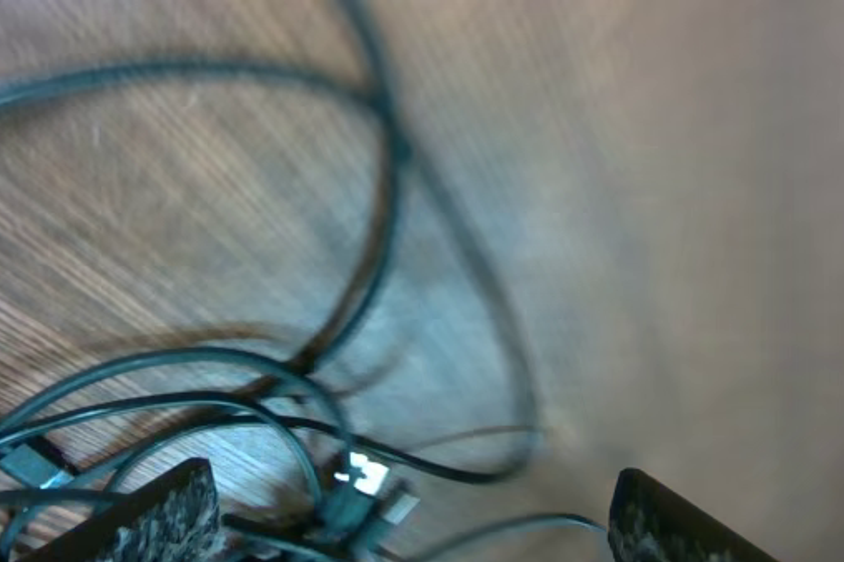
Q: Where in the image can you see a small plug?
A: column 363, row 483
